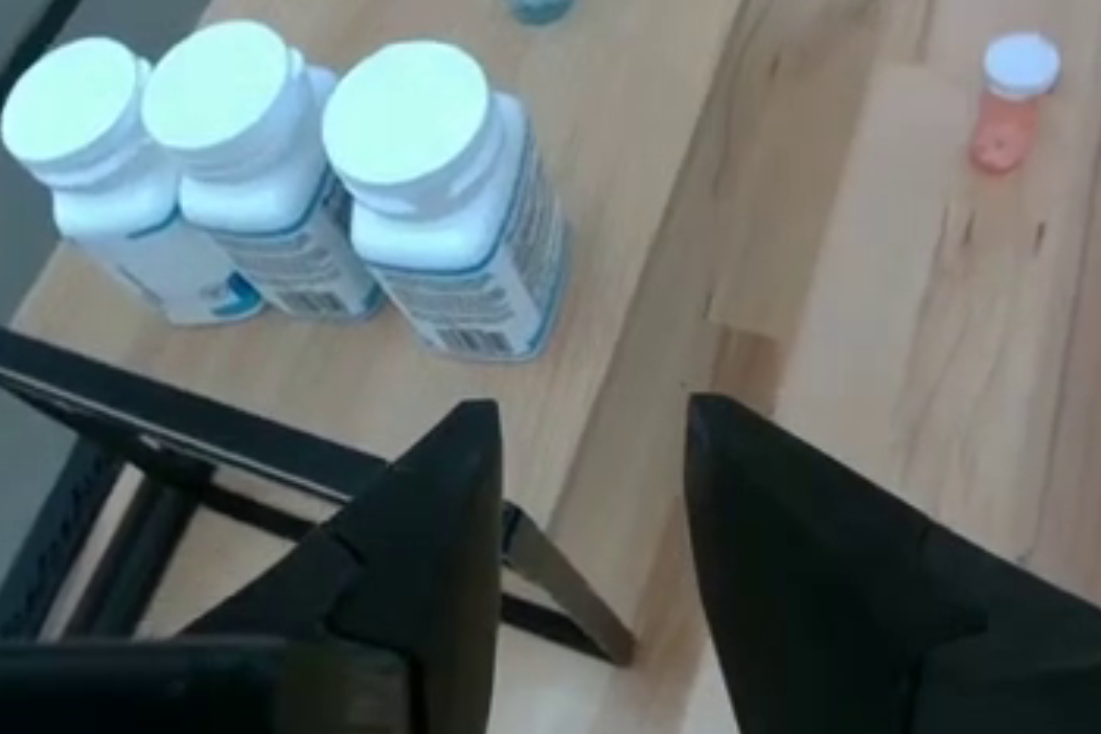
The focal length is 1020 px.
### Could you estimate how far the small pale bottle at (x=1021, y=64) is from the camera, in centimetres?
Roughly 38.2cm

### Could you estimate how far the round whitish cap at (x=70, y=130) is from the camera, in centimetres?
Roughly 24.7cm

### Can I get the width of the round whitish cap at (x=70, y=130), in centimetres?
Roughly 3.8cm

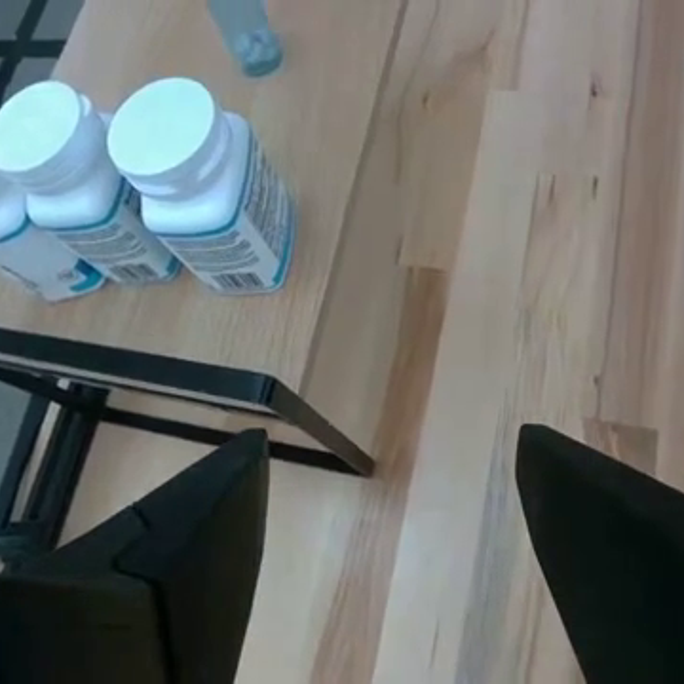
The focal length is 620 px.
### Could you estimate how far the round whitish cap at (x=166, y=130) is from the camera, in centimetres?
Roughly 20.0cm

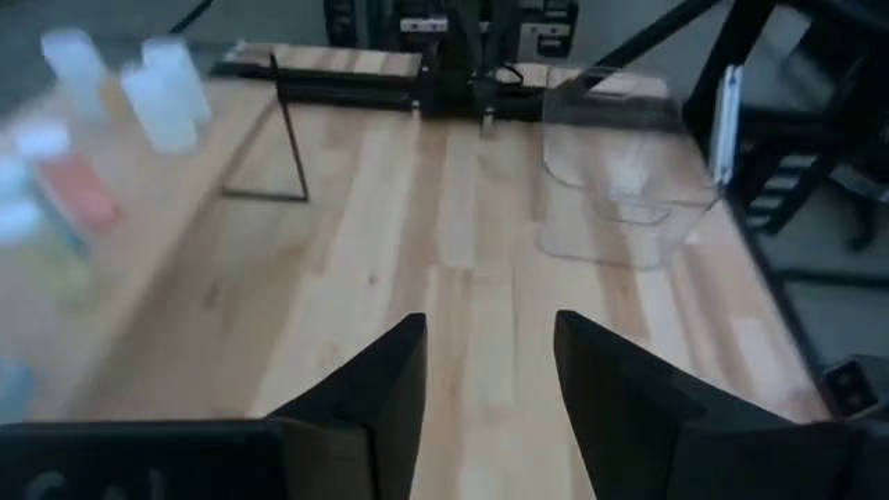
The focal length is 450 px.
### Could you estimate how far the round whitish cap at (x=42, y=138) is from the camera, in centimetres?
Roughly 26.3cm

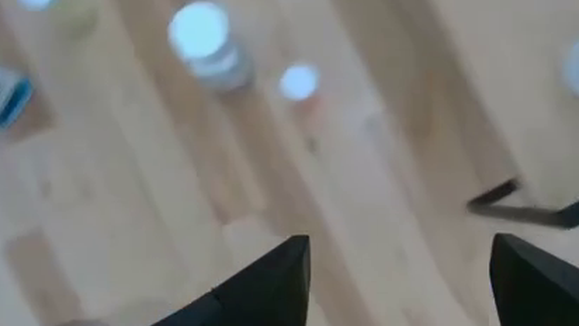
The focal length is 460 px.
### Could you estimate how far the white bottle at (x=211, y=54) is from the camera, in centimetres?
Roughly 32.1cm

